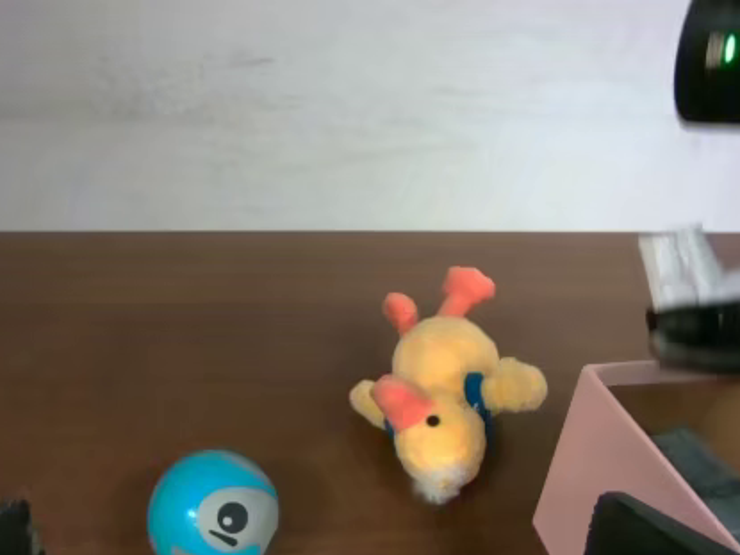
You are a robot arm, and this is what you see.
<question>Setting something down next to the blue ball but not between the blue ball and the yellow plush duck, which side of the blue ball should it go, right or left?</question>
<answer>left</answer>
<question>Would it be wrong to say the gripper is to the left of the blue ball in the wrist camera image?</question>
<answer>yes</answer>
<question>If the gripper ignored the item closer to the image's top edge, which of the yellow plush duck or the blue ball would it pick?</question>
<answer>the blue ball</answer>
